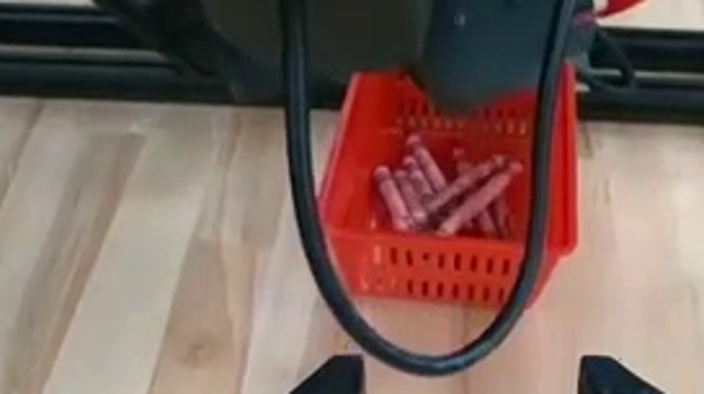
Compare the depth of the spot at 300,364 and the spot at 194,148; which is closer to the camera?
the spot at 300,364
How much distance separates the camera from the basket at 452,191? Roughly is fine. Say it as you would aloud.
forty-three centimetres
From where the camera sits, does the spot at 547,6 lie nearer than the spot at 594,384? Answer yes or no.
no
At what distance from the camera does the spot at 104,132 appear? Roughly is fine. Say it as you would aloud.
fifty centimetres
